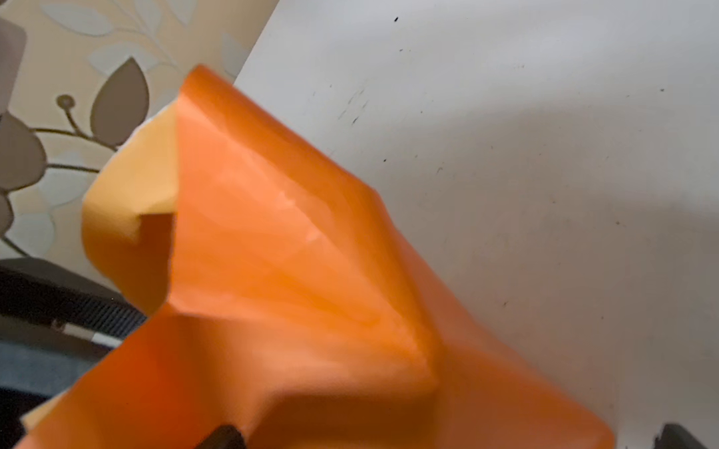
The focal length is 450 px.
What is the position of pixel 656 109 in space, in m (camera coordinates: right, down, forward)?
(0.154, -0.056, 0.204)

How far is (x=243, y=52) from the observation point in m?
0.733

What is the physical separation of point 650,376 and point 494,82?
20.0cm

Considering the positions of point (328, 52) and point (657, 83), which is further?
point (328, 52)

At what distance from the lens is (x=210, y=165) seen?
0.102m

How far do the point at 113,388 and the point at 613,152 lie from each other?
0.728 feet

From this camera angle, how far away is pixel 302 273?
101 millimetres

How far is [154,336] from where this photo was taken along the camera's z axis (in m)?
0.106

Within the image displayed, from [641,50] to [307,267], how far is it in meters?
0.231

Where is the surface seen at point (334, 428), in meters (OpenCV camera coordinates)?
(-0.004, 0.042, 0.104)

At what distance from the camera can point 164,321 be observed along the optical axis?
0.105 m

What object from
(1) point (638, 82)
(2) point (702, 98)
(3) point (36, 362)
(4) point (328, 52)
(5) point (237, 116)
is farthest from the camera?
(4) point (328, 52)

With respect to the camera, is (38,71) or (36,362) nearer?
(36,362)

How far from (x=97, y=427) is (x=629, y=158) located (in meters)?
0.225

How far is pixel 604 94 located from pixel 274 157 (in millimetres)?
211

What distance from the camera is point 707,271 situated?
0.164 meters

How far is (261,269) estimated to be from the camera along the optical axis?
0.104m

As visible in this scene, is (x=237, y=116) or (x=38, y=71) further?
(x=38, y=71)

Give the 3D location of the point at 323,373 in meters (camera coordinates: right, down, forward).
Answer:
(-0.007, 0.030, 0.101)

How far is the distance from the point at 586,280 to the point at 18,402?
0.205 meters

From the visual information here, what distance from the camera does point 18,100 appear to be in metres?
0.595

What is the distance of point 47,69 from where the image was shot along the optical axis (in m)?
0.606

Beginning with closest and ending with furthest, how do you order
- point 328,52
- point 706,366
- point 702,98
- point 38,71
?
1. point 706,366
2. point 702,98
3. point 328,52
4. point 38,71
